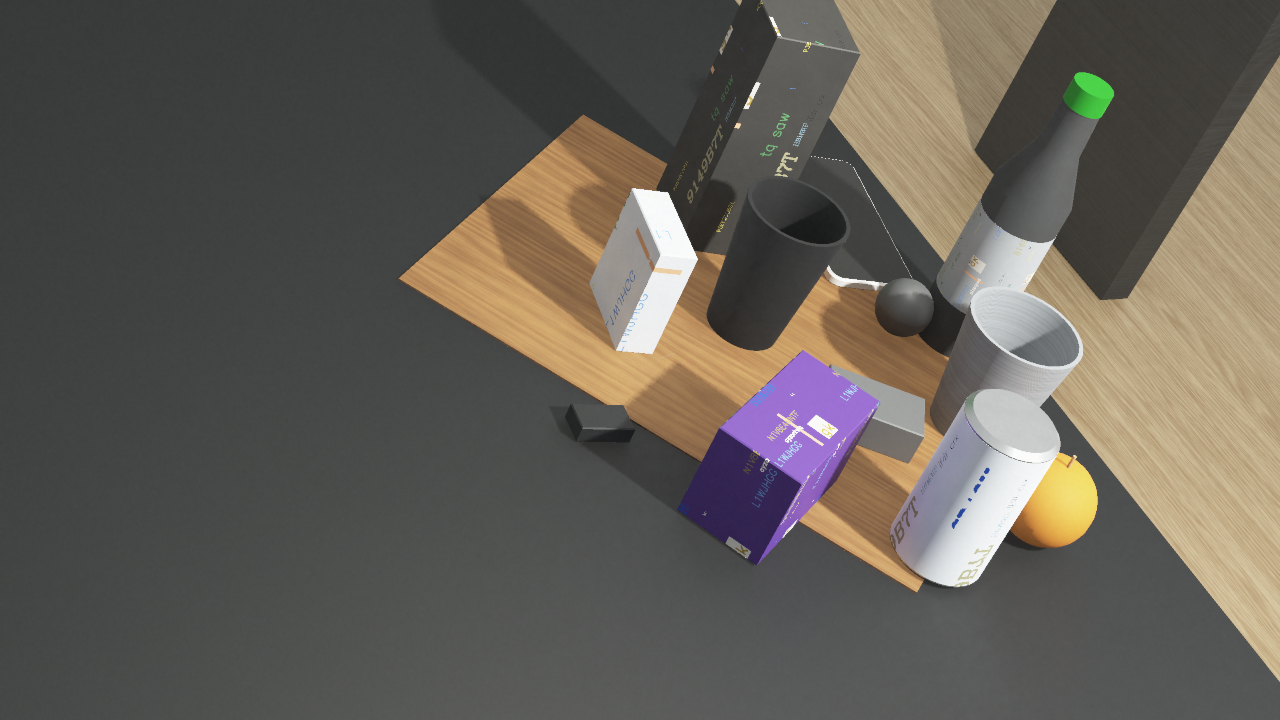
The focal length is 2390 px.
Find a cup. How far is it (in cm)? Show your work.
Position in the image: (997, 367)
Opposite edges: (952, 351), (1053, 390)
Size in the image = sqrt((1053 - 952)^2 + (390 - 351)^2) = 108 px
Physical size: about 7.3 cm
Depth = focal length * physical size / size in the image = 2390 * 7.3 / 108 = 161.5 cm
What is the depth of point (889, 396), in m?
1.632
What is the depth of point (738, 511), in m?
1.479
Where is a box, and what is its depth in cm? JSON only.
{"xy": [777, 456], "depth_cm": 145.8}
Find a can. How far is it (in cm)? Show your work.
Position in the image: (974, 487)
Opposite edges: (917, 575), (1029, 400)
Size in the image = sqrt((1029 - 917)^2 + (575 - 400)^2) = 208 px
Physical size: about 13.4 cm
Depth = focal length * physical size / size in the image = 2390 * 13.4 / 208 = 154.0 cm
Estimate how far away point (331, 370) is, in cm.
148.6
